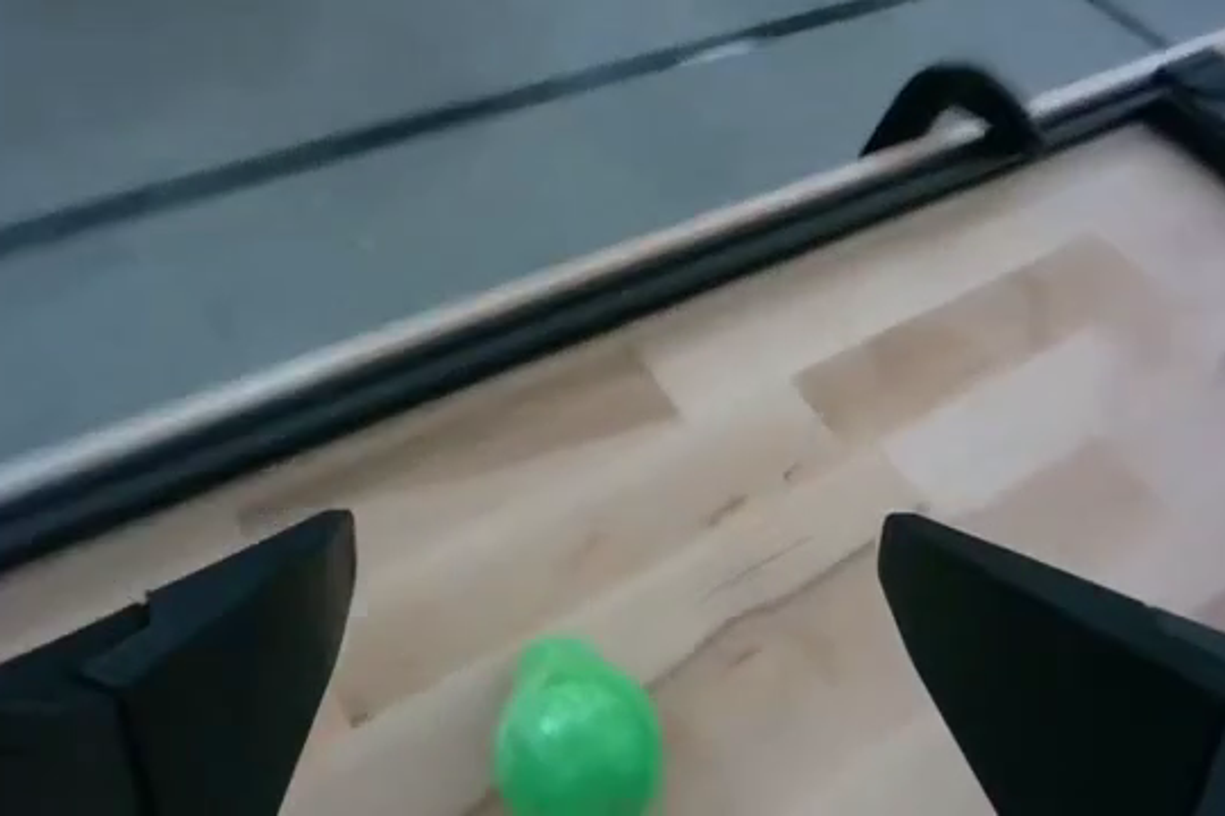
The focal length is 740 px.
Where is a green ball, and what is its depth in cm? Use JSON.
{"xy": [577, 744], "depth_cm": 20.0}
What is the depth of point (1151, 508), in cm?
31.4
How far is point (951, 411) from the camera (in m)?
0.331
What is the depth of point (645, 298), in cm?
33.2
